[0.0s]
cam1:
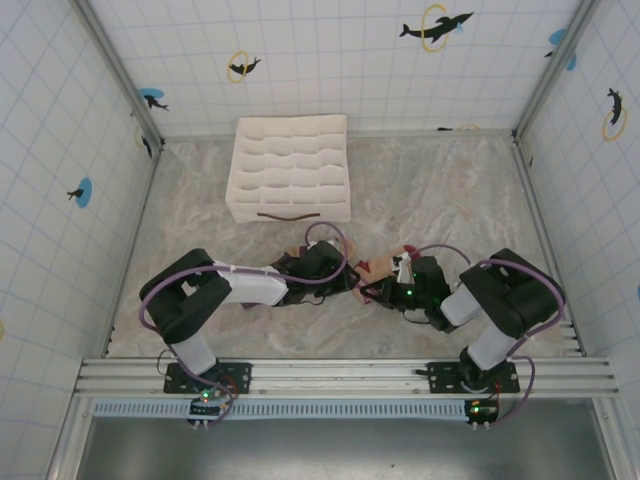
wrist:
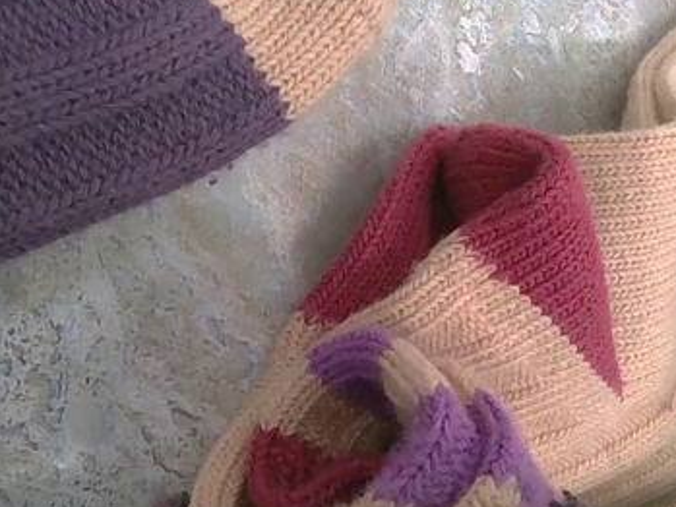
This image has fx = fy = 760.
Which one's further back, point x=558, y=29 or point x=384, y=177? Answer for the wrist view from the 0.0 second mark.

point x=558, y=29

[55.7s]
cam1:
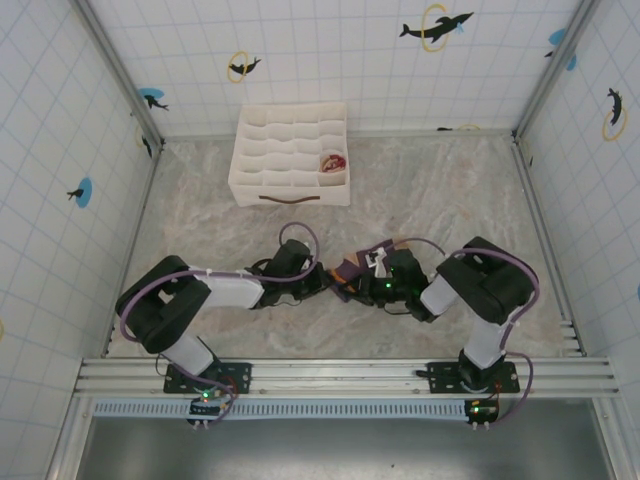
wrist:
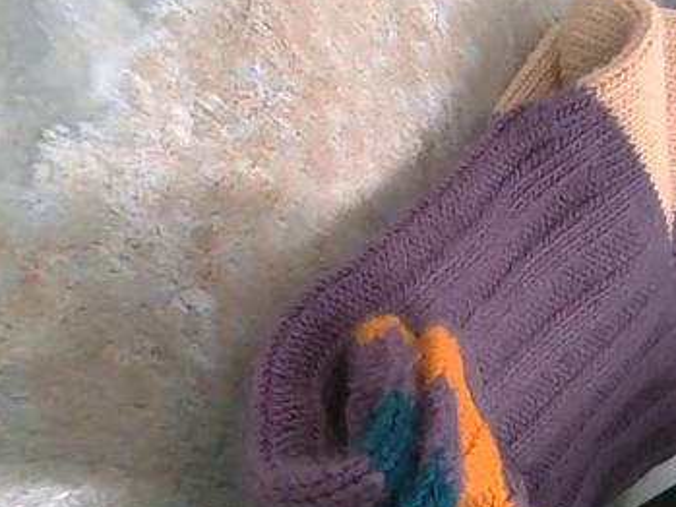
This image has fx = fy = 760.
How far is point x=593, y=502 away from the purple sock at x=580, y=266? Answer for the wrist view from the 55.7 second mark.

5.0 centimeters

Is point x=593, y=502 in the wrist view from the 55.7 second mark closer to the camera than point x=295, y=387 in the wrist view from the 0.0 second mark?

no

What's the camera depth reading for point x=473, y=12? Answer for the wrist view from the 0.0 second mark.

12.7 centimeters

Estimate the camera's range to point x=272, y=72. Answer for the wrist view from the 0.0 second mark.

8.3 centimeters

